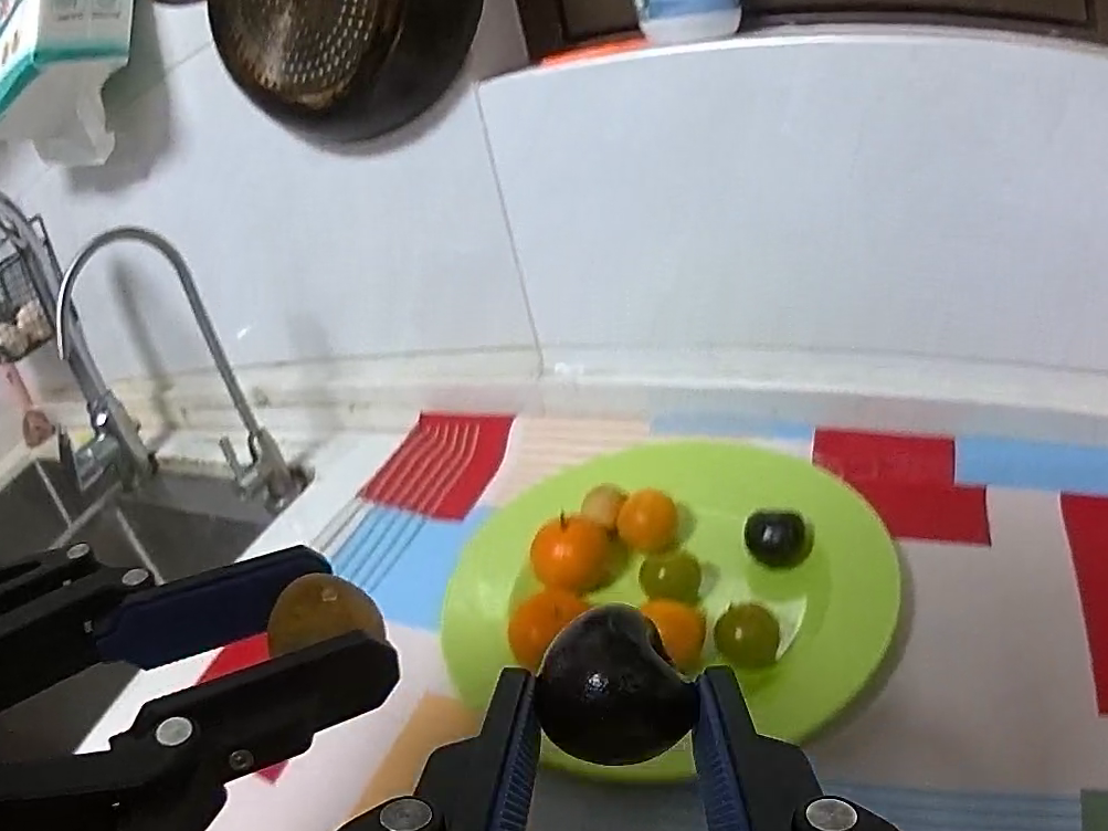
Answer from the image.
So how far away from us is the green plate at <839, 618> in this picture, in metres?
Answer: 0.287 metres
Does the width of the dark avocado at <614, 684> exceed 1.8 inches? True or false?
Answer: False
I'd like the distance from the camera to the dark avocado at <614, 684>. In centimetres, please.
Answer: 10.8 centimetres
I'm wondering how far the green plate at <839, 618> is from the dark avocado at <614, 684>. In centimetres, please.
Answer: 20.5 centimetres
